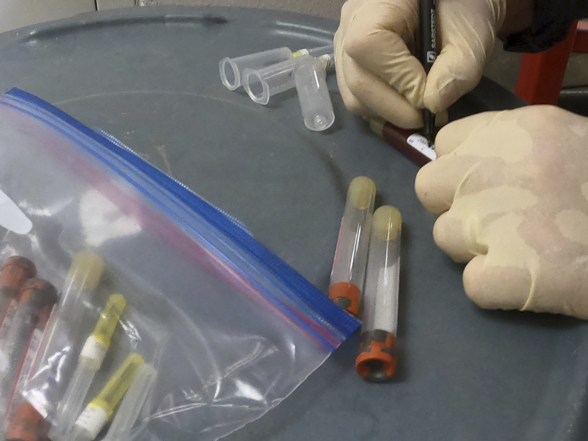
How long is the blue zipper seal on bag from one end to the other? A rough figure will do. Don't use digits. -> twenty-four centimetres
